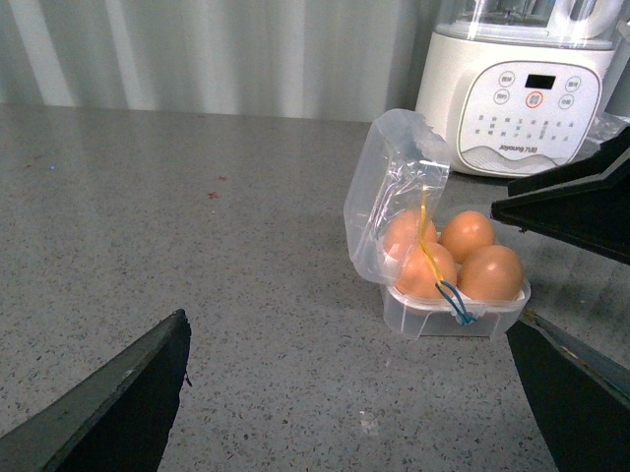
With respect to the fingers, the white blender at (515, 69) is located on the right.
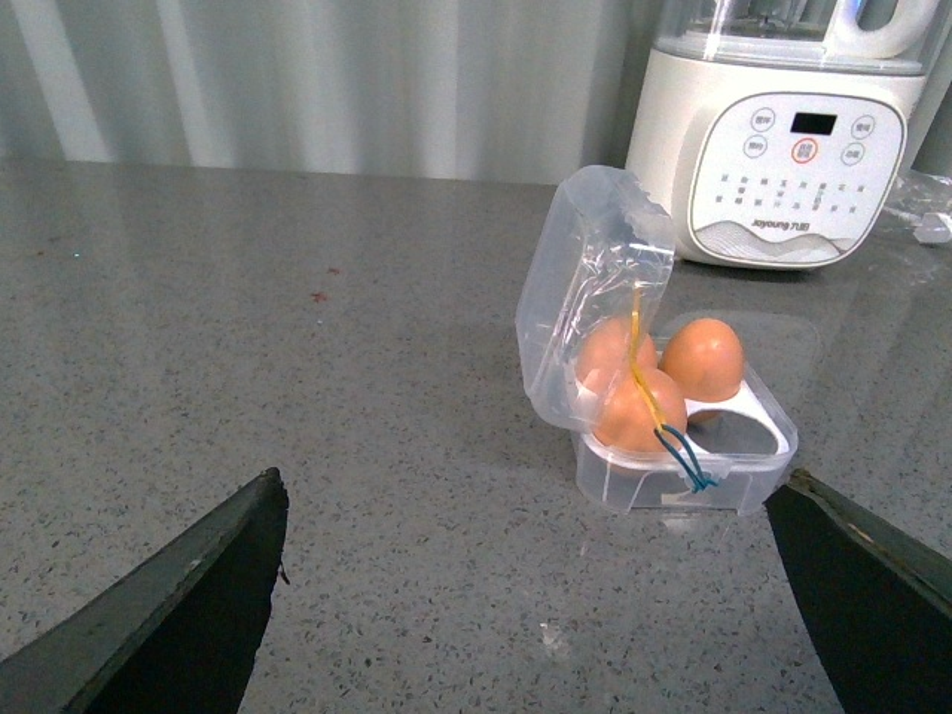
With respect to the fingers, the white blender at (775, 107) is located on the right.
